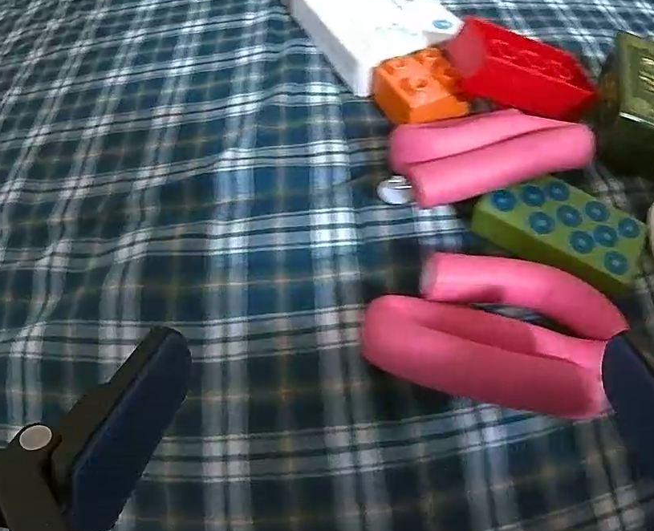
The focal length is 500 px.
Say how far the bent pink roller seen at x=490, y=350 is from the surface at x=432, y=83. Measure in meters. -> 0.119 meters
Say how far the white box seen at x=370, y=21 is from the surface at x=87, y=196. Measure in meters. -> 0.154 meters
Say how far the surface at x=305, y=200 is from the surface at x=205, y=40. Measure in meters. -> 0.134 meters
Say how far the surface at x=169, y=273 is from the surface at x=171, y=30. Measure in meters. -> 0.167 meters
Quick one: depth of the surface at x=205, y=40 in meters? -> 0.250 meters
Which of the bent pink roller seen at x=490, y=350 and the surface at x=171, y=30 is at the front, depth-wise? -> the bent pink roller seen at x=490, y=350
